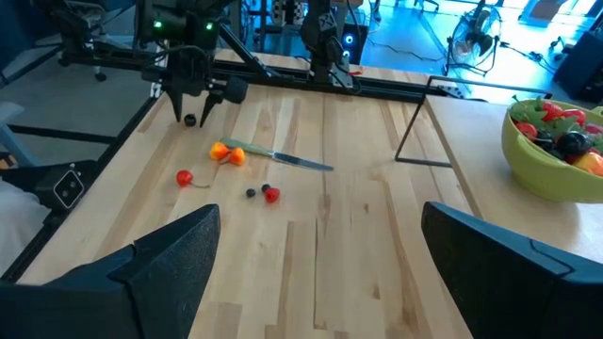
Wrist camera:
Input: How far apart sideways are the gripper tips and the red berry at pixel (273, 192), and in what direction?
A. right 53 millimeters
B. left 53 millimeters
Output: B
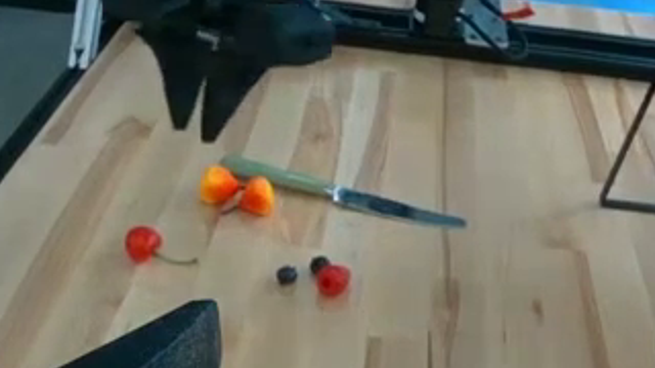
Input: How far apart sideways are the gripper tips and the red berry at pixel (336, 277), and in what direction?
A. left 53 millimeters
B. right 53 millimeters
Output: A
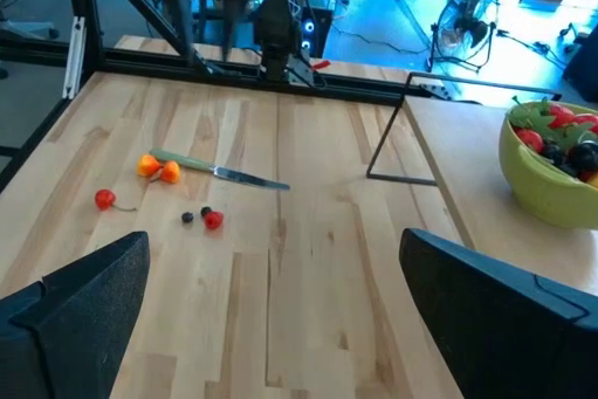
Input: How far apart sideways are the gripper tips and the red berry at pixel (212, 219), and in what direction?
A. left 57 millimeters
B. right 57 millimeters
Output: A
